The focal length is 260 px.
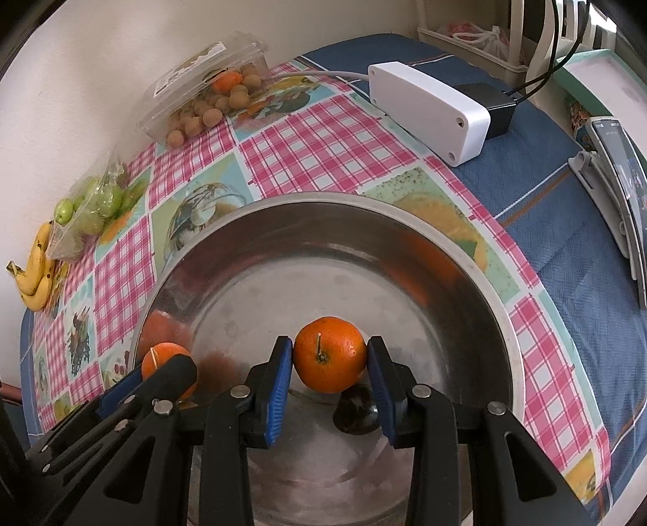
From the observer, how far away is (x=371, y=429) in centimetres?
10.3

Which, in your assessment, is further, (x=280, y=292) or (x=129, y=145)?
(x=129, y=145)

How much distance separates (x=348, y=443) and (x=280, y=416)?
2.58 inches

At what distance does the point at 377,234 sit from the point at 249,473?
0.168 metres

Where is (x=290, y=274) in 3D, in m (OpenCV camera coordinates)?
(-0.021, 0.007, 0.159)

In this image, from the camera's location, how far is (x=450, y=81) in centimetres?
21.6

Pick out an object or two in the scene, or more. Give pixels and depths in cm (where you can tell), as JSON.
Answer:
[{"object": "phone", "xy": [633, 208]}, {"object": "blue cloth", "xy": [579, 250]}, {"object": "white box", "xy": [428, 108], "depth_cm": 15.2}, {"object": "black adapter", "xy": [493, 108], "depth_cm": 14.1}]

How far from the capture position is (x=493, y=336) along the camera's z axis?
93mm

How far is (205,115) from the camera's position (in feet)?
0.856

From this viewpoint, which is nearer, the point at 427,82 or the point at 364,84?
the point at 427,82

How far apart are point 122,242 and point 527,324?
38.2cm

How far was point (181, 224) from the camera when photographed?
211 mm

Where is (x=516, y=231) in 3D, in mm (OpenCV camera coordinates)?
(130, -23, 136)

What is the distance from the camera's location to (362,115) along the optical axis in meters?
0.209

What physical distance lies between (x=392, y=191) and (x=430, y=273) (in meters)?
0.074

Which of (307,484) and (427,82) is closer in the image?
(307,484)

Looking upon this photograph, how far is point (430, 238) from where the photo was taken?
11.5 centimetres

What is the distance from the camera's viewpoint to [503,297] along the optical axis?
0.406 feet
